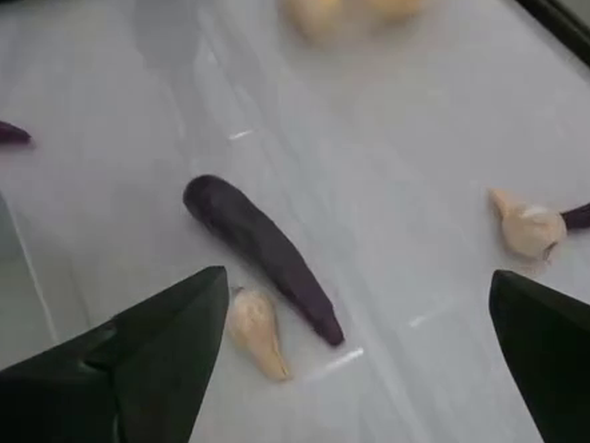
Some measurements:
Which direction, left or right, aligns the end effector with the eggplant? Answer: Left.
How big is the sideways gap from the hand to the bulb, and which way? No need to be exact. Answer: Left by 5 centimeters.
How far into the scene is the eggplant, counting from the camera? No need to be exact. Answer: Around 31 centimeters.
How deep is the bulb relative to the fingertips, in the gripper's pointing direction? No need to be exact. Answer: Around 14 centimeters.
